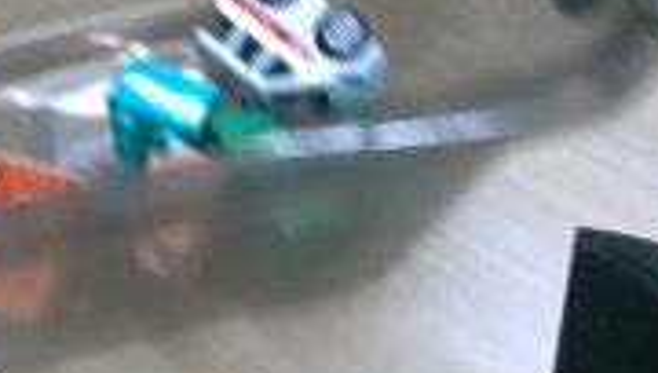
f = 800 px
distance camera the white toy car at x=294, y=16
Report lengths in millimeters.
259 millimeters.
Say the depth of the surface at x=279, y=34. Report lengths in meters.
0.258 meters.
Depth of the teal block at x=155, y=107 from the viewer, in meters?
0.247 meters.
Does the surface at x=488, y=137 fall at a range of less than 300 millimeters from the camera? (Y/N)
Y.
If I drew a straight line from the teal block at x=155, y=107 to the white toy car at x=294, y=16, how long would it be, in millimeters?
53 millimeters.
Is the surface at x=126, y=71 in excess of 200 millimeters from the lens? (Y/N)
Y.
